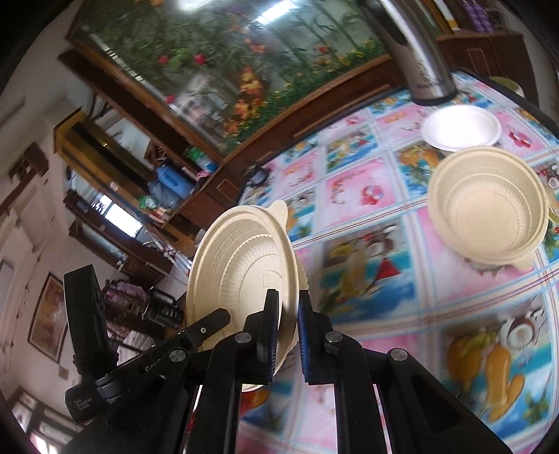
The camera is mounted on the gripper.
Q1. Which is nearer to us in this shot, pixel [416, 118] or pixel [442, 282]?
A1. pixel [442, 282]

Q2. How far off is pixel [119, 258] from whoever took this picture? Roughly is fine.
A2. 137 in

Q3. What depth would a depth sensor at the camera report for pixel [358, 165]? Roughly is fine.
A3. 15 in

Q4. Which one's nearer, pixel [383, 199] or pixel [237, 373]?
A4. pixel [237, 373]

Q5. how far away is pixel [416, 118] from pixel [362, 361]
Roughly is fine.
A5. 18 in

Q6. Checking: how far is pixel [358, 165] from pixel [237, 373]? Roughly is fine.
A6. 15 in

